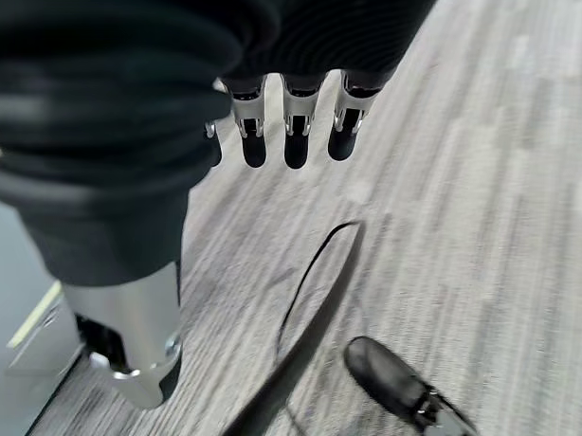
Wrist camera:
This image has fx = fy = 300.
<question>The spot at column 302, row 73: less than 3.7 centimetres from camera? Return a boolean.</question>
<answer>False</answer>
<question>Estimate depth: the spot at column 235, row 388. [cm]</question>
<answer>Maybe 44.5 centimetres.</answer>
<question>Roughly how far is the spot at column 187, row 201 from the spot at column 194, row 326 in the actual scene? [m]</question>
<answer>Just about 0.483 metres.</answer>
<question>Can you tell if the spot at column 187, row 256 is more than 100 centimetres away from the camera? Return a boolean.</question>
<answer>False</answer>
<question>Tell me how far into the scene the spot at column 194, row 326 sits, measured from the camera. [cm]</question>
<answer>I'd estimate 48.9 centimetres.</answer>
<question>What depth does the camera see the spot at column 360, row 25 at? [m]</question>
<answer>About 0.064 metres.</answer>
